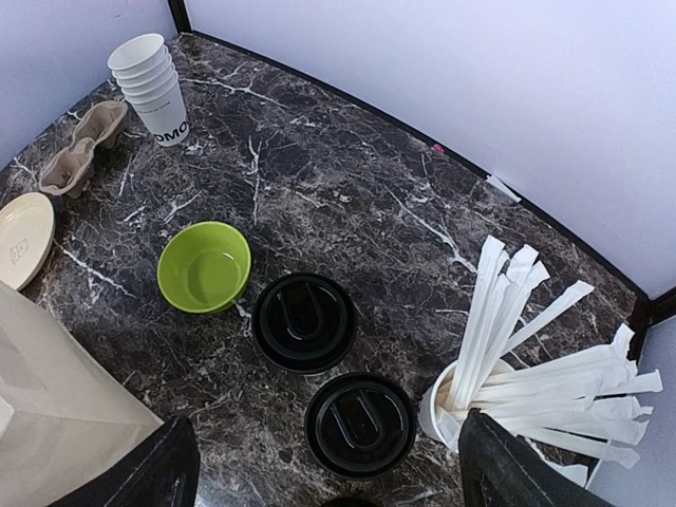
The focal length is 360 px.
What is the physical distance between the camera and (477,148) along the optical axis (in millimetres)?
517

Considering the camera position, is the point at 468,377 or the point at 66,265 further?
the point at 66,265

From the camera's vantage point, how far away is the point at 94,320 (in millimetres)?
411

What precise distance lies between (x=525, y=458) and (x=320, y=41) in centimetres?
65.7

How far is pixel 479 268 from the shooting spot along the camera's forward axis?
217 mm

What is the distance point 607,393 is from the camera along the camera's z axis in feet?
0.55

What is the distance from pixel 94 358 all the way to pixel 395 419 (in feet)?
1.24

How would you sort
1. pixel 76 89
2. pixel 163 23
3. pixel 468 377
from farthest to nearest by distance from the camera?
pixel 163 23 > pixel 76 89 > pixel 468 377

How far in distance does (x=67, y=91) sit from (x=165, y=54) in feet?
1.45

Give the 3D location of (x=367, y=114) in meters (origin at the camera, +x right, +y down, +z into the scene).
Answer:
(0.065, -0.232, 0.571)

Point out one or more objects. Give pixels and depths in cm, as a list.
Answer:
- green bowl [205, 265]: 43.1 cm

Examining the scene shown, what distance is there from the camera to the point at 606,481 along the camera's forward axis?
313 mm

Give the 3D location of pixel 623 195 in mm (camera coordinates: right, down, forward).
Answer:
(404, -79, 376)

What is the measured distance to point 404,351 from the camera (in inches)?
15.54

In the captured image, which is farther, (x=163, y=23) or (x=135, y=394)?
(x=163, y=23)

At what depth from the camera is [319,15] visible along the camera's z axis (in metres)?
0.52

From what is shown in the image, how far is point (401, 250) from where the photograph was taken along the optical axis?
0.45 m

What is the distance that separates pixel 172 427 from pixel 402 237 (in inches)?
16.12
